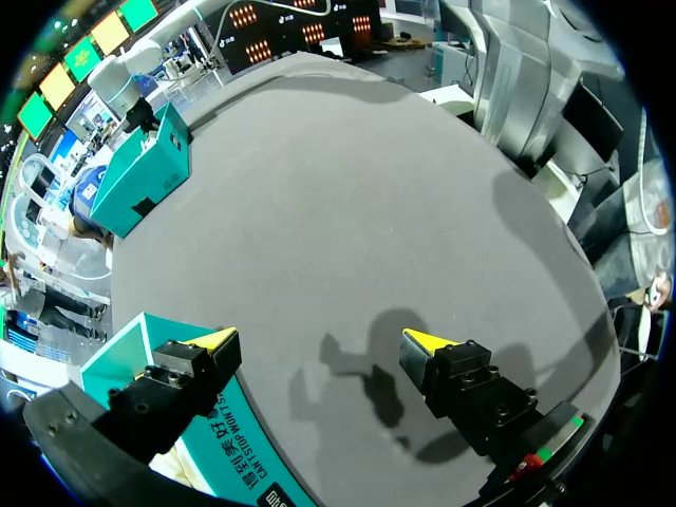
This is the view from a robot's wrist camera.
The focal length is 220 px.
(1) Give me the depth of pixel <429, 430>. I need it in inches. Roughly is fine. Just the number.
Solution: 7
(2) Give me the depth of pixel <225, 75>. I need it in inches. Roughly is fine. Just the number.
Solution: 115
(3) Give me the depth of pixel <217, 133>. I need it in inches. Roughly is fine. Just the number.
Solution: 21
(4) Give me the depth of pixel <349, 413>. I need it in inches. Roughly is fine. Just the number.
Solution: 9
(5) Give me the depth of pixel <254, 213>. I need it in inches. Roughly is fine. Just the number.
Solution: 14
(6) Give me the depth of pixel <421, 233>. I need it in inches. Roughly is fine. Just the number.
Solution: 12
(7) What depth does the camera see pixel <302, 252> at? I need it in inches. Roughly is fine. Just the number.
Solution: 13
